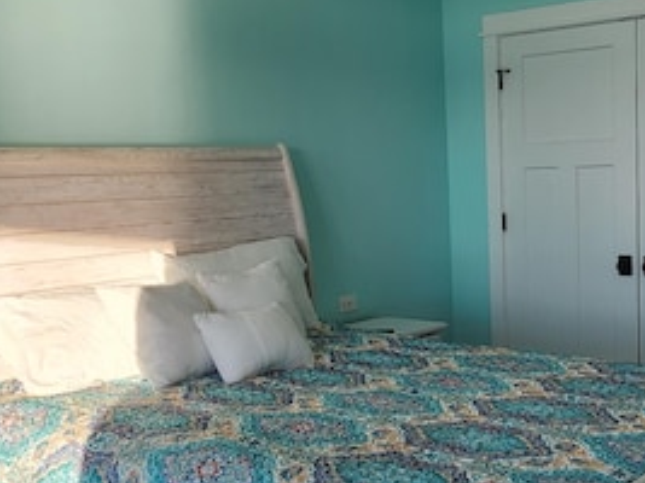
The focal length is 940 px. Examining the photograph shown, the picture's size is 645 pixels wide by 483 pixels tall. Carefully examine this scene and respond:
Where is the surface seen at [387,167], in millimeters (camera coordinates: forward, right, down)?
(4704, 330, -364)

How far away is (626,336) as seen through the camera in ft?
14.6

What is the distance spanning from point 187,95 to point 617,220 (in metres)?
2.07

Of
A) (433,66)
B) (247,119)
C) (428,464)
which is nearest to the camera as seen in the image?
(428,464)

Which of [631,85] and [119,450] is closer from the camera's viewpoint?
[119,450]

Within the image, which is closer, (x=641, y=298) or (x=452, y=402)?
(x=452, y=402)

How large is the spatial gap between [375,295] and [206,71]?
1391 millimetres

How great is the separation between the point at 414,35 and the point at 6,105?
222 centimetres

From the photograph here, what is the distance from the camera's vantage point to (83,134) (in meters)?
3.53

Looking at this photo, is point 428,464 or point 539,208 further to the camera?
point 539,208

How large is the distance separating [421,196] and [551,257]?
745mm

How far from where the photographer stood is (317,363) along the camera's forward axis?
3.34 metres

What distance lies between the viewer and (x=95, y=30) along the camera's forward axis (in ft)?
11.7

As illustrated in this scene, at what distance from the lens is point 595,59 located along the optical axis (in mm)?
4426

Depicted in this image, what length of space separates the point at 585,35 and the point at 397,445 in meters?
2.83

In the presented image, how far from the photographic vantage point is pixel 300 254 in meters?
4.07

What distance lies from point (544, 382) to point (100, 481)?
131 centimetres

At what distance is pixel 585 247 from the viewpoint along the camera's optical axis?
14.9ft

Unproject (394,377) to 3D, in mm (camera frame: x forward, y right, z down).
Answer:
(3060, 238, 446)

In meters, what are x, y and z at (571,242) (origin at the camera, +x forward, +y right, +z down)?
(4.60, 1.24, 0.00)

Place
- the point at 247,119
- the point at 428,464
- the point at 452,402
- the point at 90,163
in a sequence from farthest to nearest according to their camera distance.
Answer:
1. the point at 247,119
2. the point at 90,163
3. the point at 452,402
4. the point at 428,464

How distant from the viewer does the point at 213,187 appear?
383cm

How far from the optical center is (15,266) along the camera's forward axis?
3.26 m
